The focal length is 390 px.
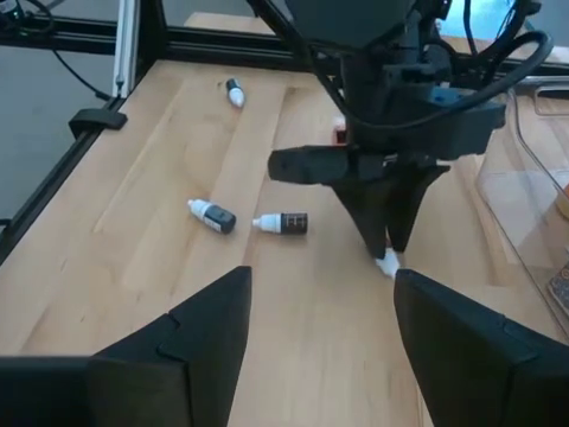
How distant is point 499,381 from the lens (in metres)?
0.06

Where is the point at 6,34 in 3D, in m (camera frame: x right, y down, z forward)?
(-0.408, -0.262, 0.573)

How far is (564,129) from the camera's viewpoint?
47.4cm

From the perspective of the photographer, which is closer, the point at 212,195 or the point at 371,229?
the point at 371,229

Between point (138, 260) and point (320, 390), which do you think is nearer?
point (320, 390)

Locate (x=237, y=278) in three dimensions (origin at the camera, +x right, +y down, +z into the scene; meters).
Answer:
(-0.011, 0.016, 0.095)

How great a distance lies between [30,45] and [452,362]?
704mm

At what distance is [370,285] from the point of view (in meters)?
0.31

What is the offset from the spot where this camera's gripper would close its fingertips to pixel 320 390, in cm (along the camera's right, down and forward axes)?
(1.1, 10.0, 14.8)

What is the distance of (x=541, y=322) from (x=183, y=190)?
333 mm

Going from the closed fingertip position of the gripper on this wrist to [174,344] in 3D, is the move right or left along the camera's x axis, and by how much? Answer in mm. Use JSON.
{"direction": "left", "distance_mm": 31}

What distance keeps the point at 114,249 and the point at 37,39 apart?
1.432 feet

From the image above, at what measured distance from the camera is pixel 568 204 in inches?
14.38

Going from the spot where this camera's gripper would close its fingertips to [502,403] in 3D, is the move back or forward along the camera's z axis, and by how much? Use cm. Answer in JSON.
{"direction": "back", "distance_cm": 5.0}

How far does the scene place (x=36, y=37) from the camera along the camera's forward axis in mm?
575

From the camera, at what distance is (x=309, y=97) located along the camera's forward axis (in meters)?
0.51

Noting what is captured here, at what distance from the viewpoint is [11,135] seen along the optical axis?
1.72 metres

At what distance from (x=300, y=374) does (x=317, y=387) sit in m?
0.01

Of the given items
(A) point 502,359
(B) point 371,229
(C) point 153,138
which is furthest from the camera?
(C) point 153,138

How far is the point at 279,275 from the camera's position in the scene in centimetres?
31.8

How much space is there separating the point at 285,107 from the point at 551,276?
1.120 ft

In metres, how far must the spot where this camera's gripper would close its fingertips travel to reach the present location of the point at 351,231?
0.25

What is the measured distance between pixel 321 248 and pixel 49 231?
241 millimetres

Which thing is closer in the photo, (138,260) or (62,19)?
(138,260)

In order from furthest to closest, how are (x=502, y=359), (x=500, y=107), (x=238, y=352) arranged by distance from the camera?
1. (x=500, y=107)
2. (x=238, y=352)
3. (x=502, y=359)

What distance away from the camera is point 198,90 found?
1.676 ft

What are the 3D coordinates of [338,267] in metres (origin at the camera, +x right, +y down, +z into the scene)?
(0.046, 0.046, 0.325)
